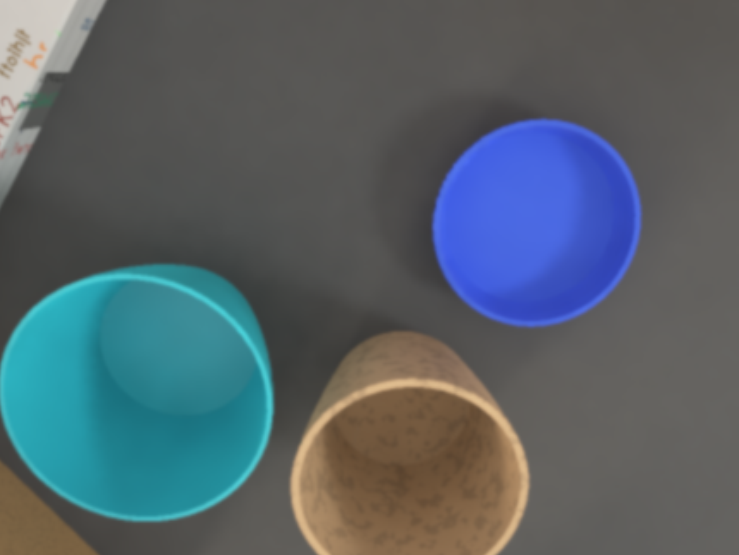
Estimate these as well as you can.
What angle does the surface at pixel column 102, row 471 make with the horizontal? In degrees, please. 80
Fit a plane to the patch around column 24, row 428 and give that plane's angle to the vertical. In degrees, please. 6
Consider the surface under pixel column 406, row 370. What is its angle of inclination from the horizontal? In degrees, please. 86
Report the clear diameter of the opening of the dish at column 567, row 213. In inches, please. 2.3
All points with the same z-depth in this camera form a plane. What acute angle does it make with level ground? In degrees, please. 14
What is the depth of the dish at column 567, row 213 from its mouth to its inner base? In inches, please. 0.5
